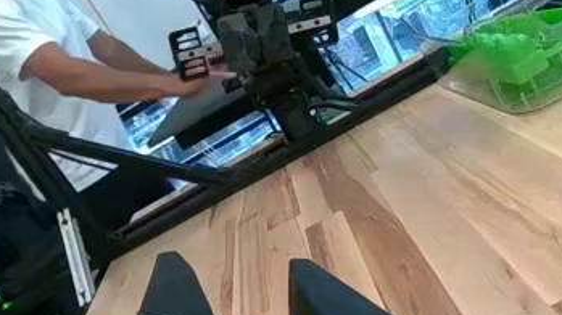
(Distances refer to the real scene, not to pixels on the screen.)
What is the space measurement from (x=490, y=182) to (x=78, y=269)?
55.5 cm

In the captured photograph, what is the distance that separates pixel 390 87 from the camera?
30.41 inches

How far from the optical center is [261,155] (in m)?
0.843

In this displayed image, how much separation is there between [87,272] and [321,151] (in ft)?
1.236

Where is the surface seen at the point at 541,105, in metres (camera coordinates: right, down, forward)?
(0.251, -0.050, 0.523)

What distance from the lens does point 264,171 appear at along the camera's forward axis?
77.5 centimetres

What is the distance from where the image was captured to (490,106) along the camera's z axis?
588 mm

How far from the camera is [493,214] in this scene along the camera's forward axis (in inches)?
16.25

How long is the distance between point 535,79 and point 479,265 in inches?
9.25

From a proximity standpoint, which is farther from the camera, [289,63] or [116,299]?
[289,63]

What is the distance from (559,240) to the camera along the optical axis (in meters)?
0.352

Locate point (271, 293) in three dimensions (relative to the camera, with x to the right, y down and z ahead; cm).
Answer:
(-0.9, 12.6, 47.4)

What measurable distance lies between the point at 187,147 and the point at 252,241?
25.32 inches

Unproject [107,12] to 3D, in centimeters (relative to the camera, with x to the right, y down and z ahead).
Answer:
(-109.5, -91.3, 325.7)

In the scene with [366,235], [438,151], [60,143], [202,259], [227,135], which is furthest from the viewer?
[227,135]

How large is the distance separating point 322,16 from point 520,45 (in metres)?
0.207

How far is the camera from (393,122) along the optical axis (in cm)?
69.7

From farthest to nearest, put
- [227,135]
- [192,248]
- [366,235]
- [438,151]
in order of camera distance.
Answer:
[227,135] > [192,248] > [438,151] > [366,235]

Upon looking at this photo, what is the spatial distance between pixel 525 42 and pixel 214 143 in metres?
0.789

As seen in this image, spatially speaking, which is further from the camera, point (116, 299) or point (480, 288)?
point (116, 299)

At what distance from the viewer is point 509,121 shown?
1.749ft

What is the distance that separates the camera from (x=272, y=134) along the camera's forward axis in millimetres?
923

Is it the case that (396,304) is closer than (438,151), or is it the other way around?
(396,304)
